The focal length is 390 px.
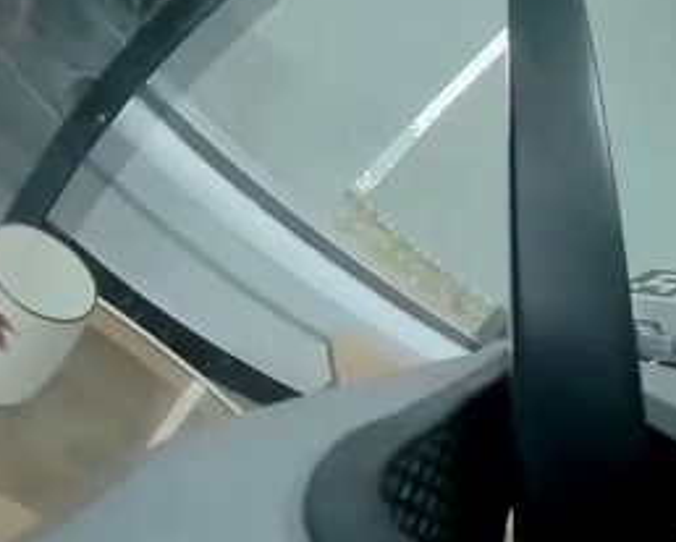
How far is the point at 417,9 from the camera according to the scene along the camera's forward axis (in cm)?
100.6

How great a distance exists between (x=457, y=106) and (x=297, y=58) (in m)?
0.50

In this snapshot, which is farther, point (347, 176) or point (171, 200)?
point (347, 176)

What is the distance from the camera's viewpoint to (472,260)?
134.7 cm

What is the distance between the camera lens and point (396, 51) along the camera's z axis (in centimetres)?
105.4

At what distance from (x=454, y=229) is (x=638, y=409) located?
128.1 centimetres

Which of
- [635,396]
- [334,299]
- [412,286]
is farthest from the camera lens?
[412,286]

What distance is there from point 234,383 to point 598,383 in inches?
47.74

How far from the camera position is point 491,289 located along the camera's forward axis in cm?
140.3

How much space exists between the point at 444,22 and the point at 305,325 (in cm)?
95.9

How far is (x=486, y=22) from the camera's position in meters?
1.02

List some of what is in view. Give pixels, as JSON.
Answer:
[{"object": "mug", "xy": [24, 305]}]

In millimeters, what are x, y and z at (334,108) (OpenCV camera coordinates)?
(-33, -450, 1112)

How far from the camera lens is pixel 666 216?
1.40m

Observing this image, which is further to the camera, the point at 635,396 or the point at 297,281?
the point at 297,281

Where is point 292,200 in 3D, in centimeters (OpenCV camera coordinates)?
(-13.8, -20.1, 122.6)

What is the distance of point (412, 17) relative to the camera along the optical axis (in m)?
1.01

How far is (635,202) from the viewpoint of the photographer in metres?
1.35
